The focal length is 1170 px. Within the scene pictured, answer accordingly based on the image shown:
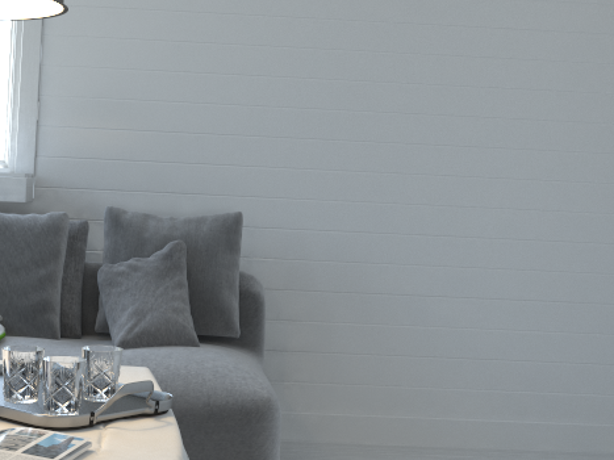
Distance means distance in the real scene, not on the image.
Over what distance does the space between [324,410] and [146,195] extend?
1.36 metres

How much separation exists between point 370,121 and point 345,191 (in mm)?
364

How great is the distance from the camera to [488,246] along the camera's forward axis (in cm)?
583

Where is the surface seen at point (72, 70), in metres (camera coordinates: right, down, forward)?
(-1.13, -0.77, 5.55)

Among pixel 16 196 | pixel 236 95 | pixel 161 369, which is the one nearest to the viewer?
pixel 161 369

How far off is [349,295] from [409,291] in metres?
0.30

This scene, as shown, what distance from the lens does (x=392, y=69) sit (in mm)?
5739

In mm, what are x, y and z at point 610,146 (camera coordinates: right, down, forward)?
(1497, -418, 5888)

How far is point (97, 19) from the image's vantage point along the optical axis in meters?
5.55

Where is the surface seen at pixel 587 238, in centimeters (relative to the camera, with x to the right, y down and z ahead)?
(137, 4, 589)

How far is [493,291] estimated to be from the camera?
5.84m

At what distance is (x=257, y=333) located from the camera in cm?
528

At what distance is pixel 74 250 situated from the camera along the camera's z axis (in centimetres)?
517

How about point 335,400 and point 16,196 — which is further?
point 335,400

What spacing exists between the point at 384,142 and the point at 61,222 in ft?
5.46

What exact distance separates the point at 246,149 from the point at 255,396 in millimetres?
1636

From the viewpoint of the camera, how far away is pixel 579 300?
590 cm

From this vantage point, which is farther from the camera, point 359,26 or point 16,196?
point 359,26

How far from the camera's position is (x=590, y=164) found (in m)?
5.88

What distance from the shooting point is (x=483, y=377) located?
586cm

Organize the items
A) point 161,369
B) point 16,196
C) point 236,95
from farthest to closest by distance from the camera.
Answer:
1. point 236,95
2. point 16,196
3. point 161,369

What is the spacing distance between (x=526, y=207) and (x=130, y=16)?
2.16 m
